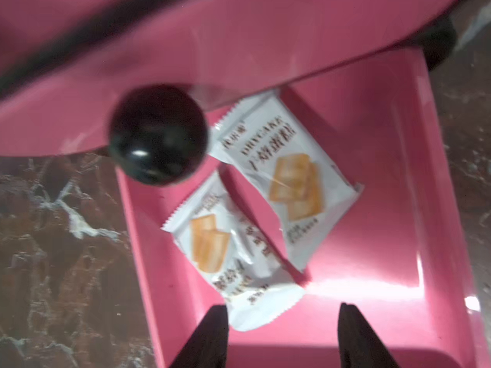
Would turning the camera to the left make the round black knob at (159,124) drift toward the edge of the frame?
No.
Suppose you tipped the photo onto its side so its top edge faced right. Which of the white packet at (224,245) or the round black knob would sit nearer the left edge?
The white packet.
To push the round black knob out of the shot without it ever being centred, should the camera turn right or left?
Right.
